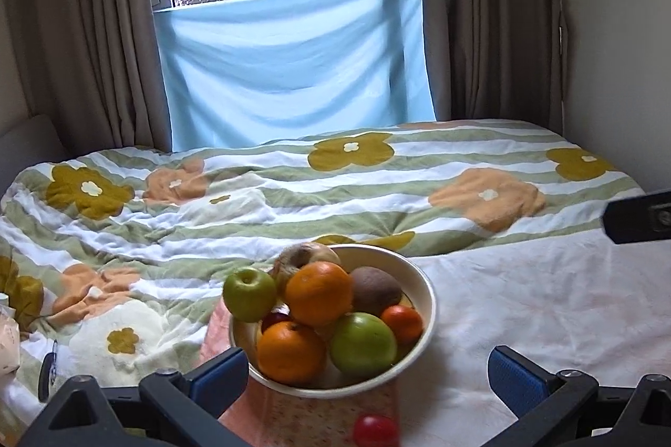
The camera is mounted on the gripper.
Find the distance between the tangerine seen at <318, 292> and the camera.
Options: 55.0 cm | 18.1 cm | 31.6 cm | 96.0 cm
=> 31.6 cm
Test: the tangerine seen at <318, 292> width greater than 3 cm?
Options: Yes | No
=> Yes
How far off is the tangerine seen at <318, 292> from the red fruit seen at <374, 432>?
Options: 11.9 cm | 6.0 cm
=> 11.9 cm
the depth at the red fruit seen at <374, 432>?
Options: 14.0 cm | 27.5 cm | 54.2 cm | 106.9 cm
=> 27.5 cm
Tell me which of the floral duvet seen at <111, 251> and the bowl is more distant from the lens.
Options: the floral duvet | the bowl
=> the floral duvet
